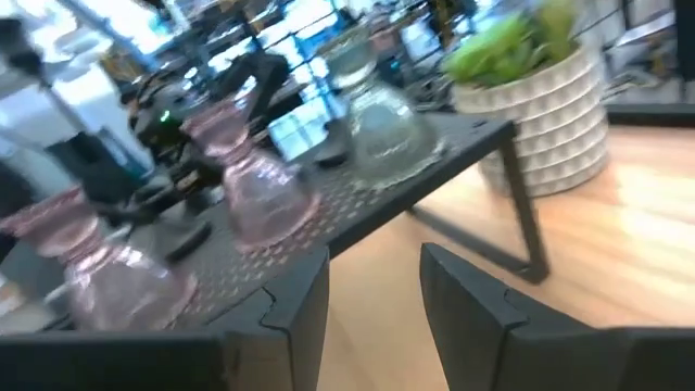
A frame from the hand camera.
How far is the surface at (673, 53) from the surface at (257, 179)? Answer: ~290.5 cm
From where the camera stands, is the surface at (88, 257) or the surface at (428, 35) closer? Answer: the surface at (88, 257)
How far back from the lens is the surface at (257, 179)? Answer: ~23.3 cm
